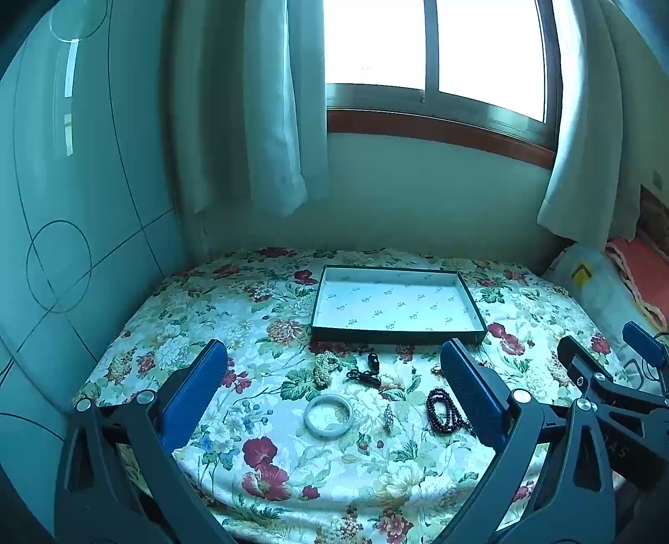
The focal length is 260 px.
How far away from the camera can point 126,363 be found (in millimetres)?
356

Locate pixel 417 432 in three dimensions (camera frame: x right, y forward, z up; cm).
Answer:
(11.6, 29.4, -22.6)

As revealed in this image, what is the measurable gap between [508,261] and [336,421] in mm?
854

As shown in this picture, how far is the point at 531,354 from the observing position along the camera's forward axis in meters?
0.387

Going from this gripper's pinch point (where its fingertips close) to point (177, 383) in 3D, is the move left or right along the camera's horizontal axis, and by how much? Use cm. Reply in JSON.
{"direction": "left", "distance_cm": 5.8}

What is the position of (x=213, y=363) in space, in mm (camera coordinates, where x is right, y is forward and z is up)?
(-52, 97, -40)

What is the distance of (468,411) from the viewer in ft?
0.263

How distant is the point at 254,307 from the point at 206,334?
12.1 centimetres

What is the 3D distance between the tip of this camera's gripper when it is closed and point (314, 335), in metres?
0.327

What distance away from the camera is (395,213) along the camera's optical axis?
772 millimetres

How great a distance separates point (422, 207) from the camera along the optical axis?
0.755 m

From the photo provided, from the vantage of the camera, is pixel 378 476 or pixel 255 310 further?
pixel 255 310

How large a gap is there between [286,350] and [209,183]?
522mm

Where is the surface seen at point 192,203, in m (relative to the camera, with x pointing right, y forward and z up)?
(-0.406, 0.642, 0.193)

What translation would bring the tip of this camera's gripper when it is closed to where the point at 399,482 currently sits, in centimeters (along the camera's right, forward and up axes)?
(8.1, 10.1, -22.8)

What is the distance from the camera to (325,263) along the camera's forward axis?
72.2cm

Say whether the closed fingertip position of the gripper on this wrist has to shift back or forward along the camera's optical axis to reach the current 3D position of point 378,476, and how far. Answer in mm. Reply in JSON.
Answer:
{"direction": "forward", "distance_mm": 112}

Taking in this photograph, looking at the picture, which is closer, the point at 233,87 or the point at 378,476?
the point at 378,476

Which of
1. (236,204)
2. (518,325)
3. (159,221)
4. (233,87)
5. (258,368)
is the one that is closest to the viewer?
(258,368)

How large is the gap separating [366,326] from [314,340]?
0.340 ft

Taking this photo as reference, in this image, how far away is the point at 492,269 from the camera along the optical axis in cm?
69.7

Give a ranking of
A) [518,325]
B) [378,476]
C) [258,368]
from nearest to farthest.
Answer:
[378,476] → [258,368] → [518,325]

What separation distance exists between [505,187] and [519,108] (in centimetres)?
35.9

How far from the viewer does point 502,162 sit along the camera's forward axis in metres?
0.644

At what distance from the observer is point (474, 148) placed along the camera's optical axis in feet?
2.098

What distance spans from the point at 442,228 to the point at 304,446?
2.420ft
